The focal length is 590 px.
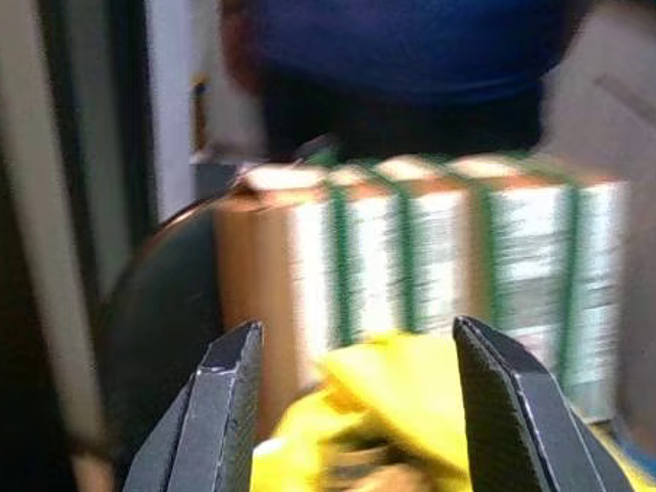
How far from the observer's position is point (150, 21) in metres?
0.829

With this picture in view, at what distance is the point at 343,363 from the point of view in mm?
312

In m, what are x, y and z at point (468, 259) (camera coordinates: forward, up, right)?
(0.367, -0.008, 0.085)

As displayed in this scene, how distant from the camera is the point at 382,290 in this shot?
35.5 centimetres

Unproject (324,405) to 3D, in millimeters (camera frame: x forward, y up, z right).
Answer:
(302, -82, -2)

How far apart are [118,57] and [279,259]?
605mm

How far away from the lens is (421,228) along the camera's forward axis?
355 mm

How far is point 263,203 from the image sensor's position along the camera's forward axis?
33.0cm

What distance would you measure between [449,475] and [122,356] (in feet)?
0.774

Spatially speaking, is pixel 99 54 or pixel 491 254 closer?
pixel 491 254

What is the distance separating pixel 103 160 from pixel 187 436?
2.716 ft

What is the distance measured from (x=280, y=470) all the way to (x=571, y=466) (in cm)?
21.1

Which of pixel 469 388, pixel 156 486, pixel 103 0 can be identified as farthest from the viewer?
pixel 103 0

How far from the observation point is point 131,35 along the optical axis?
0.812 meters

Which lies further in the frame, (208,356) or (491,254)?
(491,254)

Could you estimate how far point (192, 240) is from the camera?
37.4 cm

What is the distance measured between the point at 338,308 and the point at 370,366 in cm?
5.1

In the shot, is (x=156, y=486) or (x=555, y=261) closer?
(x=156, y=486)

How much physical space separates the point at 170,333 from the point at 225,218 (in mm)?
93

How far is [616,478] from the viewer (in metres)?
0.072

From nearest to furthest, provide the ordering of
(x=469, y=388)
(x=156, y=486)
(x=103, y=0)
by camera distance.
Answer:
(x=156, y=486) < (x=469, y=388) < (x=103, y=0)

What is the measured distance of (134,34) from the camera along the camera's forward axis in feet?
2.672

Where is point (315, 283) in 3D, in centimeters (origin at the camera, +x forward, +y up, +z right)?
(34.2, -2.2, -0.7)
